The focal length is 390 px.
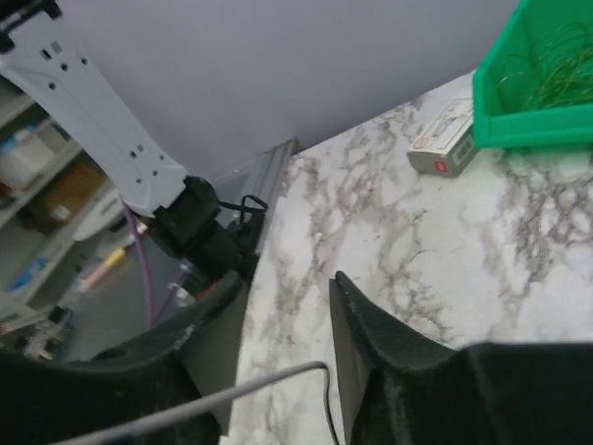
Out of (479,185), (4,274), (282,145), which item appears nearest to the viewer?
(479,185)

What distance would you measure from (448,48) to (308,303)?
428 millimetres

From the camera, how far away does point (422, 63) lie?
0.58 metres

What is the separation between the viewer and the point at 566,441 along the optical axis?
0.03 meters

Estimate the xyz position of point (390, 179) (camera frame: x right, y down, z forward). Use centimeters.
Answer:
(11.3, -5.2, 46.2)

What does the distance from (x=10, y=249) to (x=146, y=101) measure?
2.00 m

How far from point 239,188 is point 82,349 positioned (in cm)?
37.2

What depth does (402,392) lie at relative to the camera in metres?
0.05

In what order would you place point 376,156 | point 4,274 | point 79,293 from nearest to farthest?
point 376,156
point 79,293
point 4,274

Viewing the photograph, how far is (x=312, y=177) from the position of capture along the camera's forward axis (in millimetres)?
576

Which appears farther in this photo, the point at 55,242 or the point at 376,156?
the point at 55,242

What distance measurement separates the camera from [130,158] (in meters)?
0.38

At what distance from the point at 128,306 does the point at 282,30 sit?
502mm

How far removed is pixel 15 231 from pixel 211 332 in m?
2.65

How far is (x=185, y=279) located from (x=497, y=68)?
0.48 m

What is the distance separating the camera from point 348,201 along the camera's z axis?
0.48m

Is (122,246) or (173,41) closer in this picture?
(173,41)

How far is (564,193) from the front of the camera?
310mm

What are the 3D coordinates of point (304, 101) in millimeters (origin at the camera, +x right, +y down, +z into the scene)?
(14, -206, 660)

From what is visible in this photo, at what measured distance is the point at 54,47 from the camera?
316 mm

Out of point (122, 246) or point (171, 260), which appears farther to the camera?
point (122, 246)

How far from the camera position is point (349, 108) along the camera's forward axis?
0.65m

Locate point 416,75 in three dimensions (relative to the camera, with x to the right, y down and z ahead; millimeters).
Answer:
(186, -227, 592)
